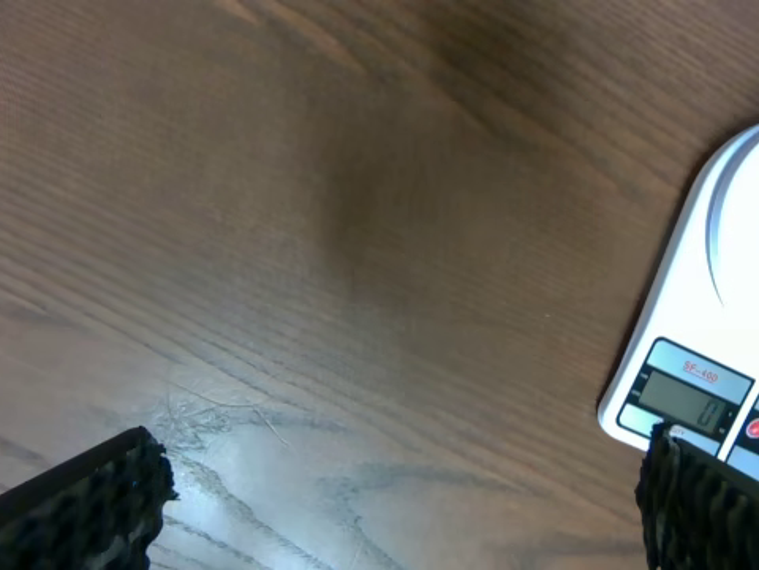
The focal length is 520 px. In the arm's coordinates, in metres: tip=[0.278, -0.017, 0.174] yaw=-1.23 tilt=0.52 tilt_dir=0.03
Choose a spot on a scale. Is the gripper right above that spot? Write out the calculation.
Scale: pixel (747, 369)
Spot straight below the gripper: (347, 362)
Error right in the picture ≈ 0.224 m
Error up in the picture ≈ -0.004 m
Picture right, in the arm's axes = (cos(yaw), sin(yaw)) = (cos(-1.23), sin(-1.23)) = (0.334, -0.942)
Picture up, in the arm's axes = (-sin(yaw), cos(yaw)) = (0.942, 0.334)
Move = error right * picture right + error up * picture up = 0.224 * (0.334, -0.942) + (-0.004) * (0.942, 0.334) = (0.071, -0.212) m
New position = tip + move = (0.278, -0.017) + (0.071, -0.212) = (0.349, -0.229) m
Distance to move = sqrt(0.071^2 + (-0.212)^2) = 0.224 m
Lined up (within 0.02 m)? 0.224 >= 0.02, so no
